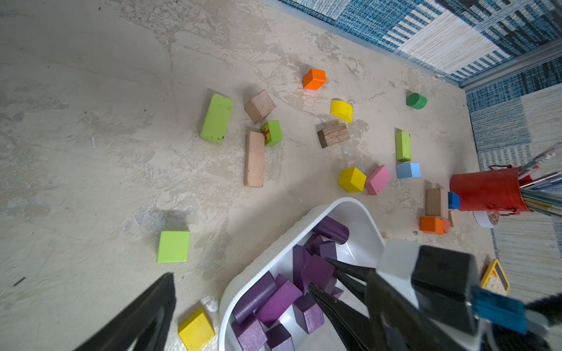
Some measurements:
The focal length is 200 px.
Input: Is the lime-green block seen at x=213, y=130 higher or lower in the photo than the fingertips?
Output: higher
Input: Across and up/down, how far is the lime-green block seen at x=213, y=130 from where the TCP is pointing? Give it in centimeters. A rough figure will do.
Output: left: 8 / up: 1
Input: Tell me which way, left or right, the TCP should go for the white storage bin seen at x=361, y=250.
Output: right
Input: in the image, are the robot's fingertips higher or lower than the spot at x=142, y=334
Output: higher
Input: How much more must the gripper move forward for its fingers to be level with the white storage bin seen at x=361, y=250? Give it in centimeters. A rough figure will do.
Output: 17
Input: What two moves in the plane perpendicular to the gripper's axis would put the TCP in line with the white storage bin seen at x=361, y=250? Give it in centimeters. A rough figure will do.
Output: right: 15 / down: 17
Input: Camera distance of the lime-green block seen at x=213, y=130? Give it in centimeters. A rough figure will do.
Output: 26
